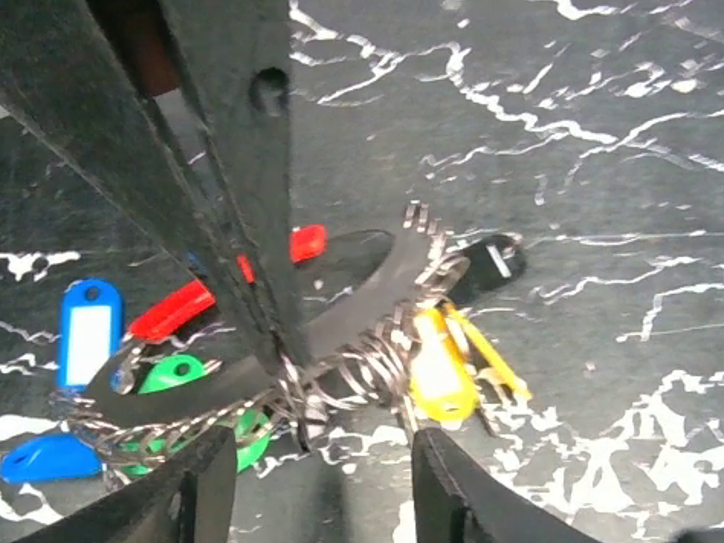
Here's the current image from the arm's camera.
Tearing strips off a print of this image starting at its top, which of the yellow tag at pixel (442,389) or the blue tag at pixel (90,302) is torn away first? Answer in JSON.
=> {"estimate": "the blue tag"}
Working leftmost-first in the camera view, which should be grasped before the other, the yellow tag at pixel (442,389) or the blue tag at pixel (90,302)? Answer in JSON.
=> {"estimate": "the blue tag"}
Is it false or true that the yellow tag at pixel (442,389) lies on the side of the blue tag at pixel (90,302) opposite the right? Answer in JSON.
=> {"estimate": "false"}
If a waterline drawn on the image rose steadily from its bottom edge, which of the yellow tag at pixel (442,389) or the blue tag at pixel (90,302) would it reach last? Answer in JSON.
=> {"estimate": "the blue tag"}
